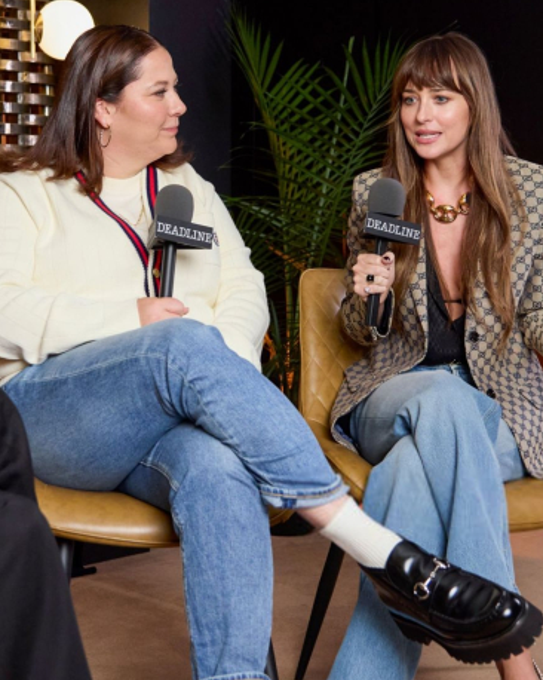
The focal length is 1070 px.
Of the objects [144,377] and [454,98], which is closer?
[144,377]

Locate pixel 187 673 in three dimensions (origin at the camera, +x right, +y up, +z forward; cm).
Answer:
(-17, -68, 221)

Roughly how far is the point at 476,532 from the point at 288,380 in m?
2.10

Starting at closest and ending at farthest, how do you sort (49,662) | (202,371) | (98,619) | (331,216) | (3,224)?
(49,662) < (202,371) < (3,224) < (98,619) < (331,216)

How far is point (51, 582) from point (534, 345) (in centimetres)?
115

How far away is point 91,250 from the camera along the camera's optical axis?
1914 millimetres

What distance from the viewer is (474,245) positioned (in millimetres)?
2041

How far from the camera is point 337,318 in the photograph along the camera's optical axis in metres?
2.16

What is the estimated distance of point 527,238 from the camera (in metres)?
2.03

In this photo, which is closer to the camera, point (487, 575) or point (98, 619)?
point (487, 575)

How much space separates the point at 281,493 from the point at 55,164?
822mm

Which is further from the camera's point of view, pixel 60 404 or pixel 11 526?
pixel 60 404

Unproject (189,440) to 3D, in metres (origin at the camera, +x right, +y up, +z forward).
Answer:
(-0.12, -0.15, 1.58)

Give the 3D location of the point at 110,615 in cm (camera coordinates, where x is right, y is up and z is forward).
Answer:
(-39, -67, 263)

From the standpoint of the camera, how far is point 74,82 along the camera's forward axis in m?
2.02

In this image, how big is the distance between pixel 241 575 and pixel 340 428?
58 centimetres

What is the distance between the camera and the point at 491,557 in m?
1.59

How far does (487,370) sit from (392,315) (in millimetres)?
209

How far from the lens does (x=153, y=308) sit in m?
1.76

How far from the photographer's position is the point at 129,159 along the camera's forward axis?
81.2 inches

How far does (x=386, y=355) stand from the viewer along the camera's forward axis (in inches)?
81.8

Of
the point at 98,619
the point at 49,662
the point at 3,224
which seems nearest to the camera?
the point at 49,662

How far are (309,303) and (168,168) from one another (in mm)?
384
